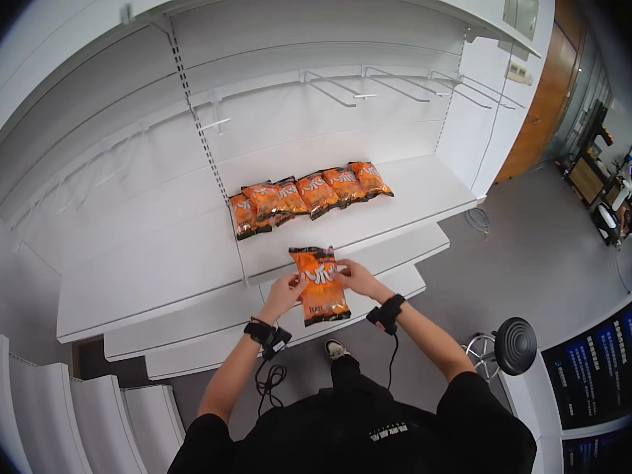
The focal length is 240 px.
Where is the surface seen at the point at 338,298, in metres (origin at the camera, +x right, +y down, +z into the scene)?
(0.049, 0.135, 0.522)

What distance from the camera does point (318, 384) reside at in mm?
1037

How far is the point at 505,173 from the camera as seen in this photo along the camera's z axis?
63.19 inches

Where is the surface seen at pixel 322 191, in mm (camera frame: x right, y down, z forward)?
(18, -135, 719)

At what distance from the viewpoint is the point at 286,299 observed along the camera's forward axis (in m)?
0.46

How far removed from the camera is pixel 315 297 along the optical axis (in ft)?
1.70

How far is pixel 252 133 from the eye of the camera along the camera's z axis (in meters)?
0.62

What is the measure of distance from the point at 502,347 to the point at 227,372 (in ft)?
3.50

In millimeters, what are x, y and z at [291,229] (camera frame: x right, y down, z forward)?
(-71, -21, 706)

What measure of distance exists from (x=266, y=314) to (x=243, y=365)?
0.11 meters

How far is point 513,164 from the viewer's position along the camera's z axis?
5.022 ft

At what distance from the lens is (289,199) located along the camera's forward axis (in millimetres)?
716

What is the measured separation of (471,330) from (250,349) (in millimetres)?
1391

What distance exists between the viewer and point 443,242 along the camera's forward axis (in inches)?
38.94

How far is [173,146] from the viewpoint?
52.0 centimetres

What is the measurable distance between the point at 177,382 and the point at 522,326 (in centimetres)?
183.9

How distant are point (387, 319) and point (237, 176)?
0.58 metres

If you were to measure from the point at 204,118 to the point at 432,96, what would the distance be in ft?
2.38
